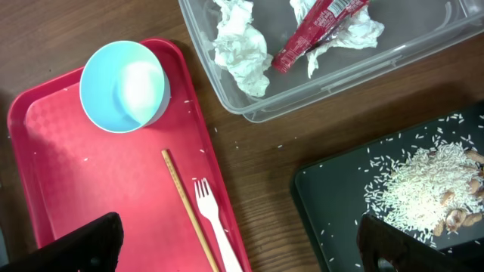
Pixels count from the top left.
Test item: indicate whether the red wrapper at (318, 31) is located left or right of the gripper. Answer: right
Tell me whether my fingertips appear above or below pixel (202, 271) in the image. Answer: above
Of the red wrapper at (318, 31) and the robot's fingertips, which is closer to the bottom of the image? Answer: the robot's fingertips
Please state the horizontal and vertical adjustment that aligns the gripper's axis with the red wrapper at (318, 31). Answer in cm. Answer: right by 9.2 centimetres / up by 6.3 centimetres
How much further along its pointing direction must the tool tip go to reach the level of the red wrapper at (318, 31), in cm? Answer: 24.5 centimetres
